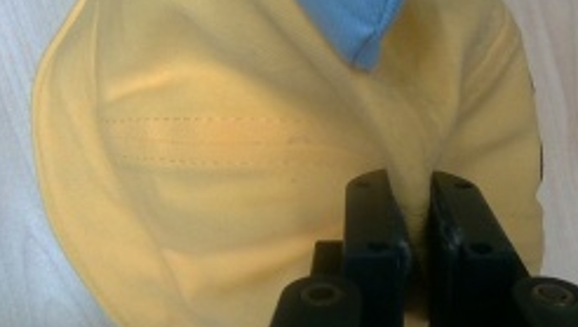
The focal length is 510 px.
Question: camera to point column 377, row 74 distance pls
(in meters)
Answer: 0.100 m

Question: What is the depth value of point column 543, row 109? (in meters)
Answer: 0.267 m

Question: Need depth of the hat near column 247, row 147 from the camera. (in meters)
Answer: 0.128 m

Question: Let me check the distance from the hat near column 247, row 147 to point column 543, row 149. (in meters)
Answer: 0.205 m

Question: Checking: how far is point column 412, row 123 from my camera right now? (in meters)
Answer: 0.099 m

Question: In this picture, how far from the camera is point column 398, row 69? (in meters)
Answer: 0.109 m

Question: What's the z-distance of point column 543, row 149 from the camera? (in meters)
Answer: 0.267 m

